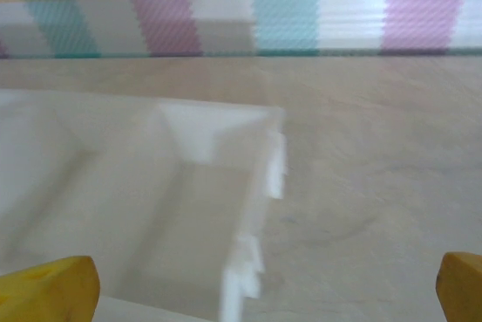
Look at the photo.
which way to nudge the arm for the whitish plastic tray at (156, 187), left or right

left

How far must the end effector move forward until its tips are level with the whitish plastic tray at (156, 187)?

~18.9 cm

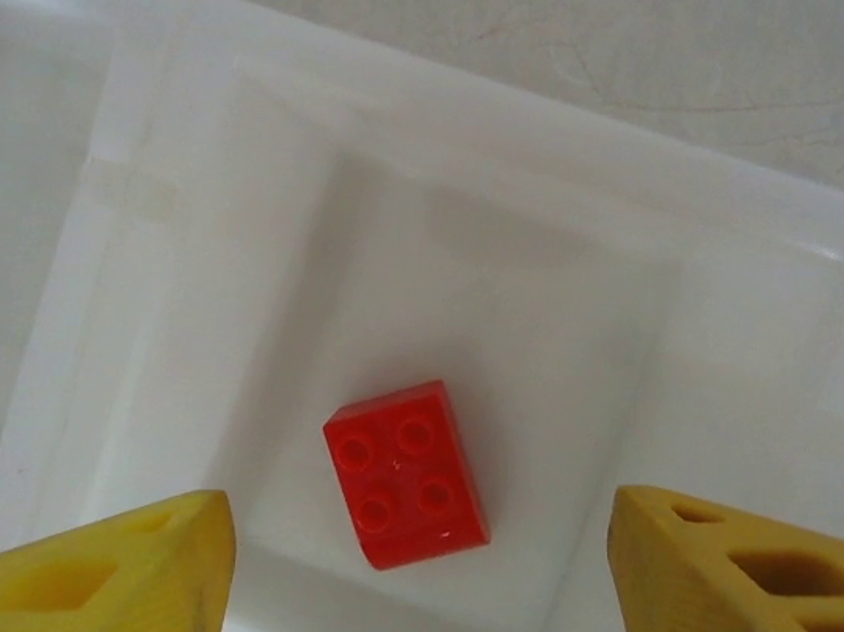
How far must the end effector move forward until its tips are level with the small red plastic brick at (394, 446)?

~5.6 cm

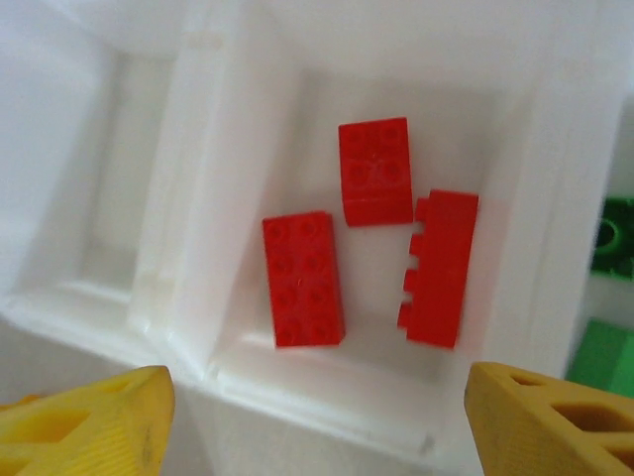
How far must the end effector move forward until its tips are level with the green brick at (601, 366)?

~4.9 cm

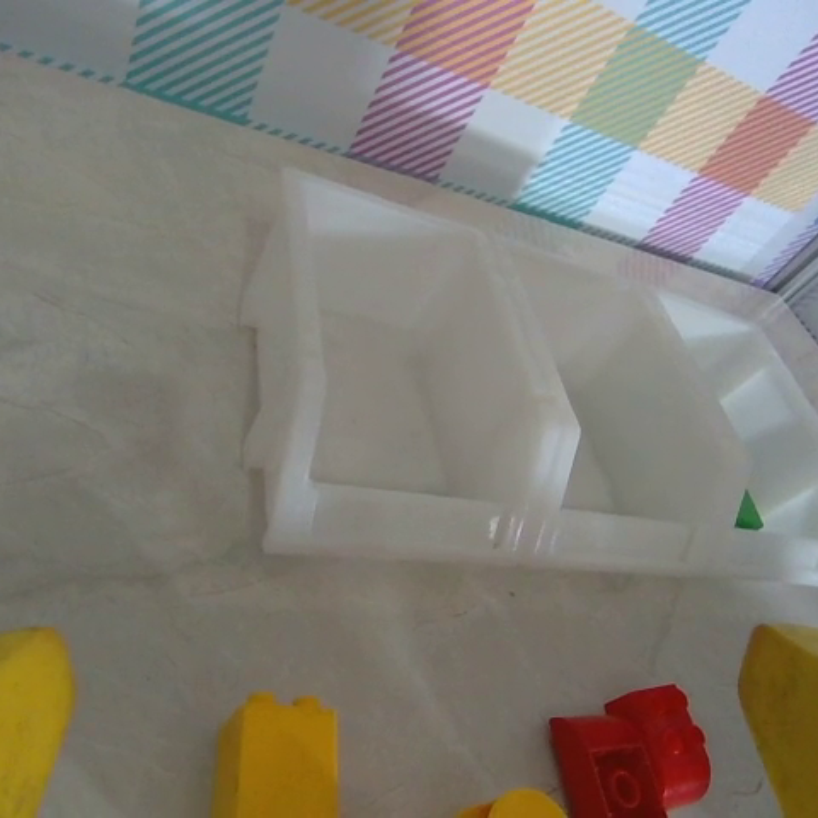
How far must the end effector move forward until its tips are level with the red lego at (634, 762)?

~11.5 cm

